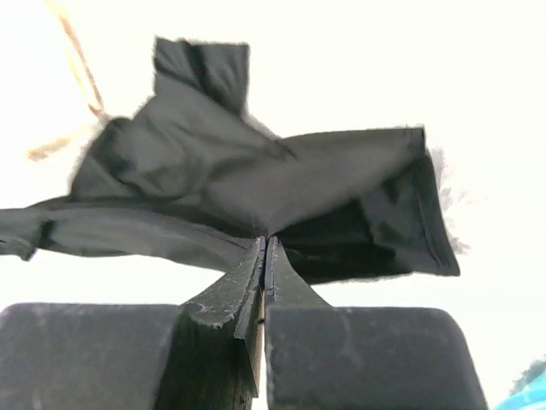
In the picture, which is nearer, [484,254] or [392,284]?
[484,254]

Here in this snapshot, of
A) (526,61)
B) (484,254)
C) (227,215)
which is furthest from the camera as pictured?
(227,215)

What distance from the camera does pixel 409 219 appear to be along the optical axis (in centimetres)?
31.6

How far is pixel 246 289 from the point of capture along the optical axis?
0.09 m

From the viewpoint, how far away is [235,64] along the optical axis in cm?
37.2

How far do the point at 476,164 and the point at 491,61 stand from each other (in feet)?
0.27

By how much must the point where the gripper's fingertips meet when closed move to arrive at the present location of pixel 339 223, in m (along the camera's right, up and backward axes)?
(0.066, -0.001, -0.191)

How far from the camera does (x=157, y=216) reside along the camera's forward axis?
40.1cm

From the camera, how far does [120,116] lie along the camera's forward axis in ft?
1.54

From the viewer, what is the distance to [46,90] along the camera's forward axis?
49.3cm

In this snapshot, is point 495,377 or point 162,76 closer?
point 495,377

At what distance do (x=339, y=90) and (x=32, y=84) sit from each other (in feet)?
1.56

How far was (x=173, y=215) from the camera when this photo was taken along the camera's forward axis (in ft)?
1.32

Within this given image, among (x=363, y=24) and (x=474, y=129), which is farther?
(x=363, y=24)

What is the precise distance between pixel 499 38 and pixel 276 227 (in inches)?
10.04

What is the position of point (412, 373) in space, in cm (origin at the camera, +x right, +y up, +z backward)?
(1.2, -1.5, -3.0)

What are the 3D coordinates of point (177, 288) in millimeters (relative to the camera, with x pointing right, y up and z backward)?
(-148, -122, -485)

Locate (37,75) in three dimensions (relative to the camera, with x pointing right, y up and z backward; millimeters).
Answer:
(-362, 191, -496)

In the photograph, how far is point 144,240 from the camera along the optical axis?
0.43m

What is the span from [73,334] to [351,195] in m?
0.31

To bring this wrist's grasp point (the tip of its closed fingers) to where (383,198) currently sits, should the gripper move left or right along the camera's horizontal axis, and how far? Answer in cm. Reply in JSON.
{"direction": "right", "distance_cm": 10.4}

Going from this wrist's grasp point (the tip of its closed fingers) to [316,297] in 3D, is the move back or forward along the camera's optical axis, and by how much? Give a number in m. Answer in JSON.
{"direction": "back", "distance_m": 0.067}

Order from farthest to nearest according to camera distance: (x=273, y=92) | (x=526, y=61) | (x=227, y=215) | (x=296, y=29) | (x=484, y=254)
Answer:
(x=227, y=215) → (x=273, y=92) → (x=296, y=29) → (x=484, y=254) → (x=526, y=61)

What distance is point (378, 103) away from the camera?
31.4 centimetres

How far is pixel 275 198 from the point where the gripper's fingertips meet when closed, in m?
0.21

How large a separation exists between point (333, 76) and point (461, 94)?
116 millimetres

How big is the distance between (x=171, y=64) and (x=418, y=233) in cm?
32.2
